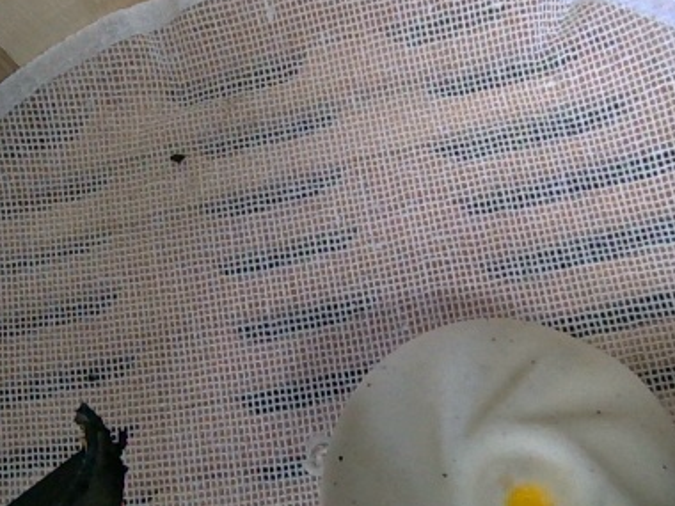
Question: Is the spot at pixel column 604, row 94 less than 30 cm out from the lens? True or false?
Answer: true

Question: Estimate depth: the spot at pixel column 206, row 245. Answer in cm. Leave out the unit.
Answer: 14

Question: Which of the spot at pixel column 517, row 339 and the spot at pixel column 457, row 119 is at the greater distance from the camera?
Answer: spot at pixel column 457, row 119

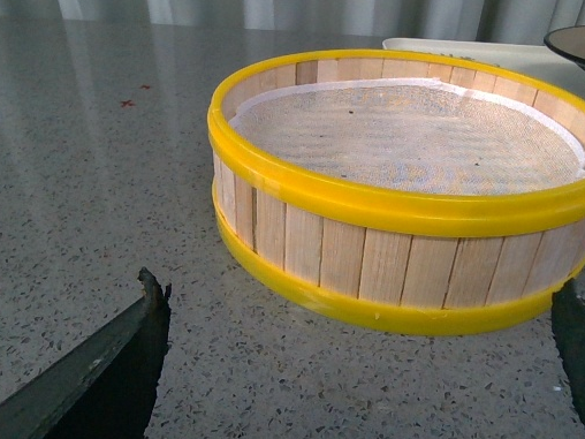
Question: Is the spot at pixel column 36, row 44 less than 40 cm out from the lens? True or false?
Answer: false

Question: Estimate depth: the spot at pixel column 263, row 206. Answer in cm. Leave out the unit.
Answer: 20

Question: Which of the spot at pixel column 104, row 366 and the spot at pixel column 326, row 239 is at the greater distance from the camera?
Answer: spot at pixel column 326, row 239

